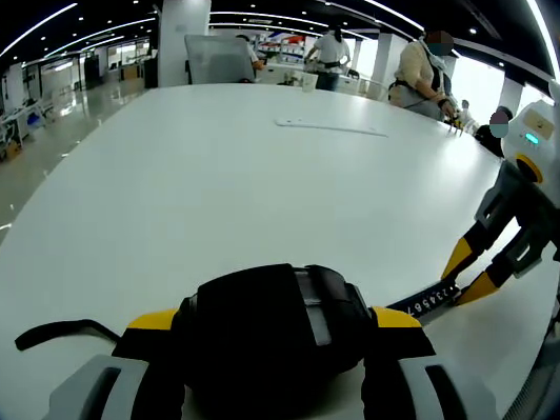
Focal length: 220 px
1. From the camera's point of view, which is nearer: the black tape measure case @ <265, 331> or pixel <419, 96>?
The black tape measure case @ <265, 331>
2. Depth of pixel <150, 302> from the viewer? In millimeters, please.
~135 millimeters
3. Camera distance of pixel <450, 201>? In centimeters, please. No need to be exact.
~31 centimeters
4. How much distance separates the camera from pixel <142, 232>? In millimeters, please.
~186 millimeters
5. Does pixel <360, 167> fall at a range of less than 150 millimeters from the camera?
No
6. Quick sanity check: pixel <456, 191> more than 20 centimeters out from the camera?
Yes
